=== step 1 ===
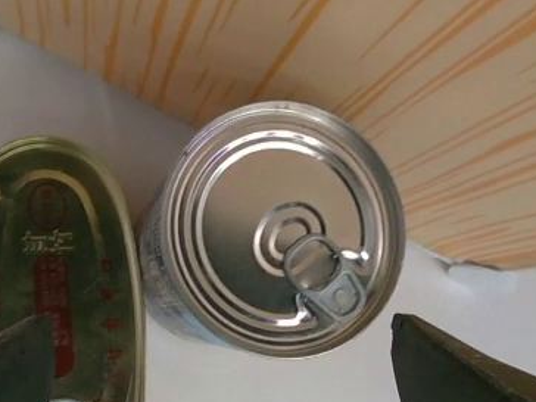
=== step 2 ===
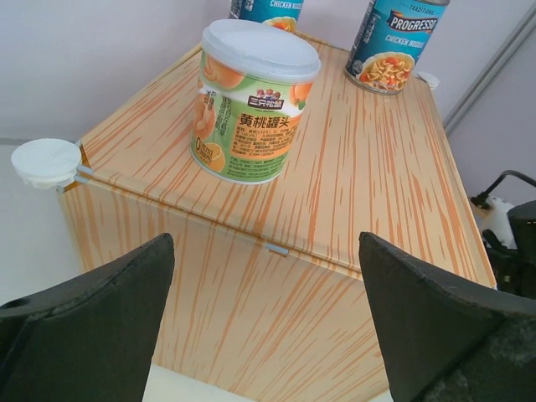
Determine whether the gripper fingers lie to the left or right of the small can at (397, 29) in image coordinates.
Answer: left
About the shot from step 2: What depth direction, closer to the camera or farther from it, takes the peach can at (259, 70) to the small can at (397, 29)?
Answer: farther
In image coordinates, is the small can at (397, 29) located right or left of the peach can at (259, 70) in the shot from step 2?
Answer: right
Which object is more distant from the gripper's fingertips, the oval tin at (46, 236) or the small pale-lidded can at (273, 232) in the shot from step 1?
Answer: the oval tin
